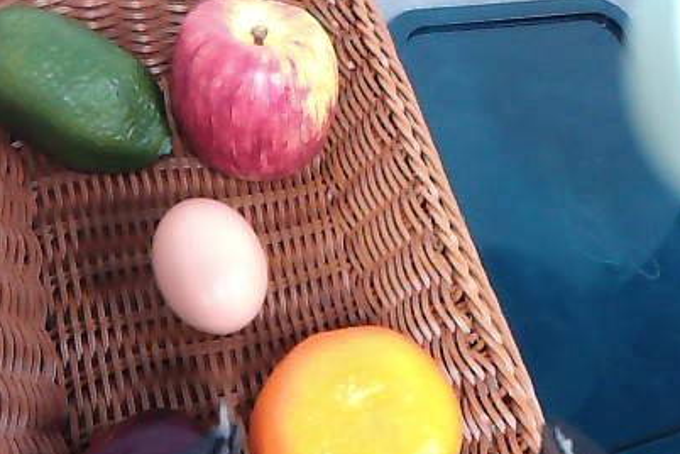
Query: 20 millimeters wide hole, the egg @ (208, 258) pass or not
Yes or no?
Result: No
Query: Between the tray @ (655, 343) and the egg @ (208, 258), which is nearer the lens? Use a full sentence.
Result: Between the tray @ (655, 343) and the egg @ (208, 258), the nearer to the camera turns out to be the egg.
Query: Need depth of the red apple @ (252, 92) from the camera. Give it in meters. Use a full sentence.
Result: The camera is separated from the red apple @ (252, 92) by 0.301 meters.
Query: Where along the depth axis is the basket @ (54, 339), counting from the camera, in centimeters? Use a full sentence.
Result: The basket @ (54, 339) has a depth from the camera of 30.9 centimeters.
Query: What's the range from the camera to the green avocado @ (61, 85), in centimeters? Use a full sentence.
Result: The camera is separated from the green avocado @ (61, 85) by 29.8 centimeters.
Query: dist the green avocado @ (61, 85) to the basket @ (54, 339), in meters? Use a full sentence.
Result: Taking depth into account, the green avocado @ (61, 85) and the basket @ (54, 339) are 0.100 meters apart.
